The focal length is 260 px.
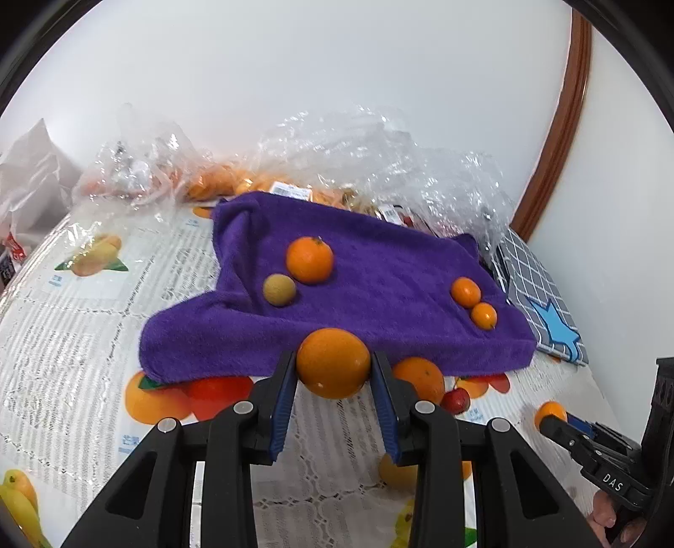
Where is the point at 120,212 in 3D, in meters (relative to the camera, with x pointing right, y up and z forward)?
(-0.235, 0.088, 0.203)

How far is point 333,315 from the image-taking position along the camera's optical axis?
0.214m

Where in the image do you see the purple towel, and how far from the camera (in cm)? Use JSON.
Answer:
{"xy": [371, 269], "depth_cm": 29.2}

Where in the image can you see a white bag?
(30,181)

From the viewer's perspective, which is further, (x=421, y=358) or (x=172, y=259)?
(x=172, y=259)

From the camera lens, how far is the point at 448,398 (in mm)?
168

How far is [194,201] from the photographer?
0.978 ft

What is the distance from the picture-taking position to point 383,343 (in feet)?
0.541

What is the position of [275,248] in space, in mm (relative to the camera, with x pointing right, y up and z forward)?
(-61, 46, 264)

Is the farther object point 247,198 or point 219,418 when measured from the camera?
point 247,198

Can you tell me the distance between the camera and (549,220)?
52.1cm

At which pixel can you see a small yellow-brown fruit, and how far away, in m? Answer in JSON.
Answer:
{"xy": [278, 289], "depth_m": 0.192}

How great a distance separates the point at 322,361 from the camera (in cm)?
10.6

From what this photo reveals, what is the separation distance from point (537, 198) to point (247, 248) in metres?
0.760

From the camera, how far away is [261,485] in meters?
0.101

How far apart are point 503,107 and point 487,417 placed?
64.2 centimetres

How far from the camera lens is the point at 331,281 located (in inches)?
9.82

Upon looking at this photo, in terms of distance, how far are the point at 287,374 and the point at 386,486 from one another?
9.7cm

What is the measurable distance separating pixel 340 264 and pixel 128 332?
214 mm

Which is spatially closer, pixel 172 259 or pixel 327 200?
pixel 172 259
